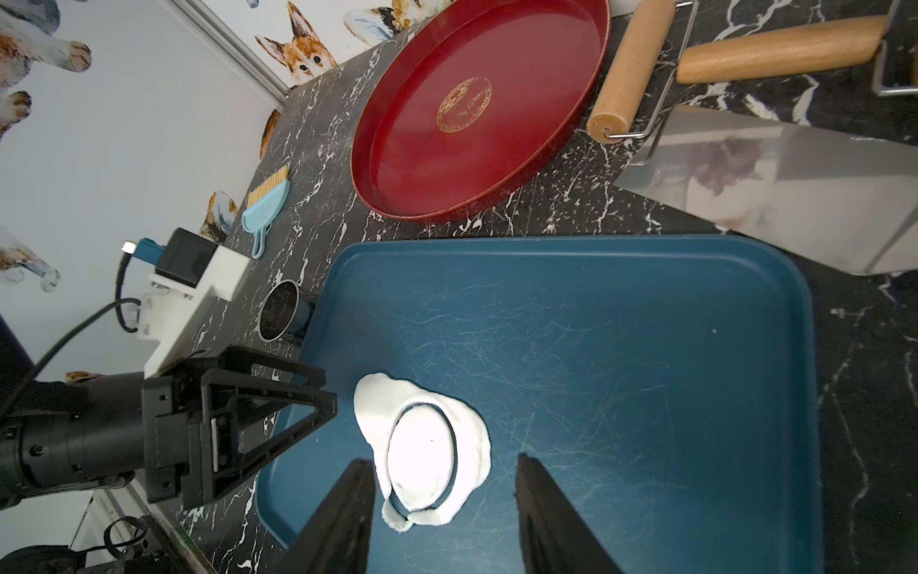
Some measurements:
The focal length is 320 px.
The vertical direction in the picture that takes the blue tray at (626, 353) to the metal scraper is up.
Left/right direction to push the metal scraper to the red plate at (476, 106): left.
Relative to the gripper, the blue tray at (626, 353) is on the right.
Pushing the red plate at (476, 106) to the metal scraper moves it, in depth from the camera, closer
